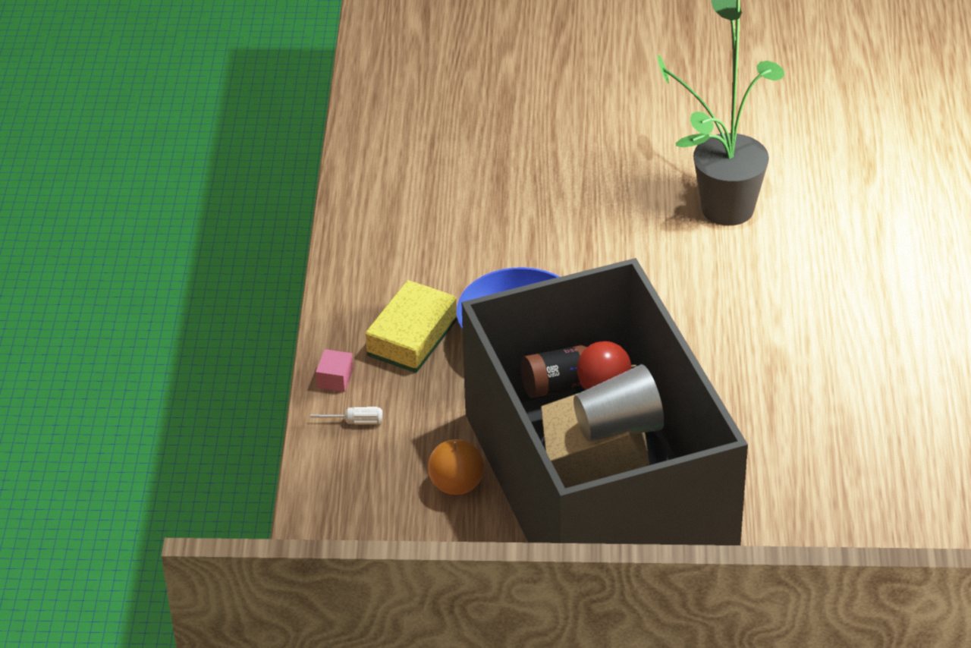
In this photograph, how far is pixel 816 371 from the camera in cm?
282.6

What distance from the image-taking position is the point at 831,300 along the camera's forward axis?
114.62 inches

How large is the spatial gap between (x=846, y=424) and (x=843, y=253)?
28.5 centimetres

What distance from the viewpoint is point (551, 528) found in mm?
2530

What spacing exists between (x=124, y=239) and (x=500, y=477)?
4.644 feet

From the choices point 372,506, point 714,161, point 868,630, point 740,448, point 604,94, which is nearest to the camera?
point 868,630

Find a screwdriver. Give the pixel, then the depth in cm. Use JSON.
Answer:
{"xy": [359, 416], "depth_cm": 276.6}

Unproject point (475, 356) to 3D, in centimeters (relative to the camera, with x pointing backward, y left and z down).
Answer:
(-267.1, 1.1, 3.4)

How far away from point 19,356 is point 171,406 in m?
0.263

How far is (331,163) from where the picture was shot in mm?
3112

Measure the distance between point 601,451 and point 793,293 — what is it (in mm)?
446

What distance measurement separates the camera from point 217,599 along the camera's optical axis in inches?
81.57

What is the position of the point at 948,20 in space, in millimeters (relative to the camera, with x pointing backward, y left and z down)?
(-3301, -609, -398)

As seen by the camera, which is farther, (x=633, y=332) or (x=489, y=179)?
(x=489, y=179)

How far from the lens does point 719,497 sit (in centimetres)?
254.8

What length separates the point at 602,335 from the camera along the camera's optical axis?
276.8cm

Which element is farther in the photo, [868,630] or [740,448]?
[740,448]

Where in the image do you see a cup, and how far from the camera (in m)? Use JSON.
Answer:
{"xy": [620, 406], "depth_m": 2.556}

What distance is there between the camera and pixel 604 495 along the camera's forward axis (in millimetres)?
2485
